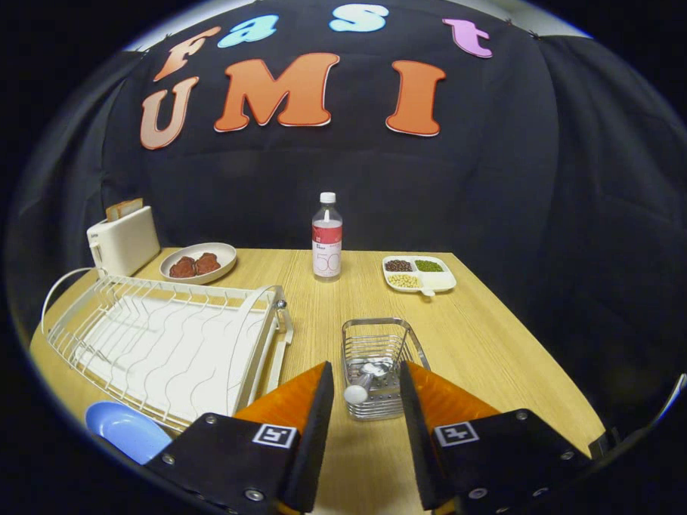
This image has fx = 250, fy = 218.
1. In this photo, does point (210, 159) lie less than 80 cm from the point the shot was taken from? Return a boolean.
true
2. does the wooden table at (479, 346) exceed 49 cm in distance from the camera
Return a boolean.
false
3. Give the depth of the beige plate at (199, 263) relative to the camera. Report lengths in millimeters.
503 mm
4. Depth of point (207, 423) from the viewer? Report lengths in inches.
2.5 in
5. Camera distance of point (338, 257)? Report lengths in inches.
18.5 in
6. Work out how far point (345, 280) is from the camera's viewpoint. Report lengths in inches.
19.3 in
